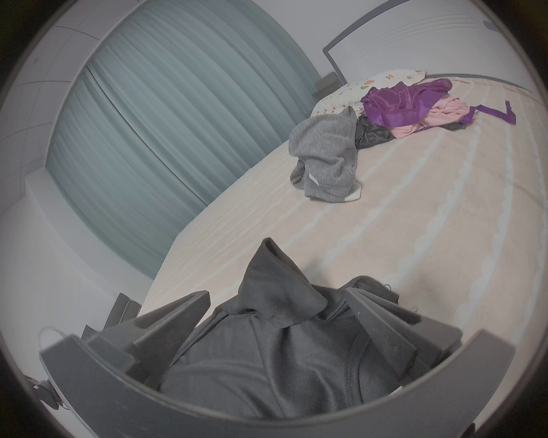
<question>I'd like the distance from the camera to point <155, 241>.</question>
<answer>About 60 inches.</answer>
<question>Give the depth of point <327, 161> relative to the camera.</question>
<answer>Somewhere near 9 inches.</answer>
<question>Find the distance between point <384, 212> and the camera.</question>
<answer>Somewhere near 7 inches.</answer>
<question>When you look at this photo, can you tell me which of the two, point <352, 166> or point <255, 87>, is positioned farther away from the camera that took it?</question>
<answer>Point <255, 87> is the more distant one.</answer>
